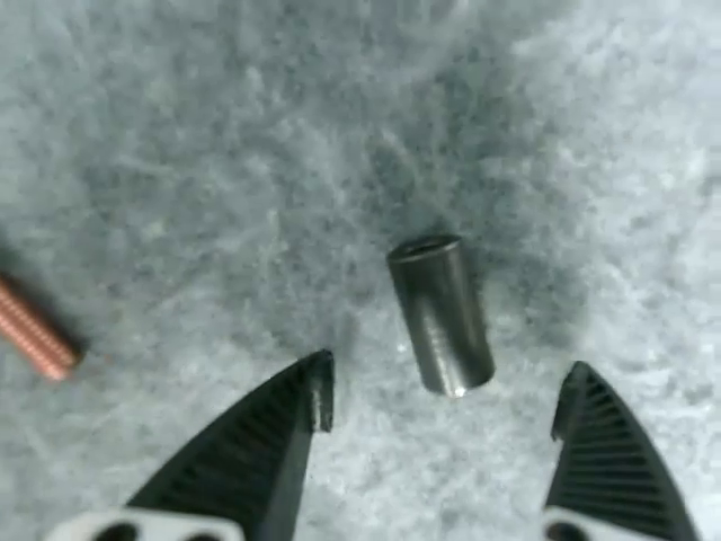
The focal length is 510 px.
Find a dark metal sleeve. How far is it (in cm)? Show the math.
Pixel: (439, 315)
Edge pixels: (421, 236), (465, 391)
Size in pixels = √((465 − 421)² + (391 − 236)²) = 161 px
Actual size ≈ 3.7 cm
Distance = focal length × actual size ÷ size in pixels = 510 × 3.7 ÷ 161 = 11.7 cm
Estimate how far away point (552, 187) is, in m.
0.120
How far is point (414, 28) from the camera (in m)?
0.111
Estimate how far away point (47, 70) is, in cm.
10.6
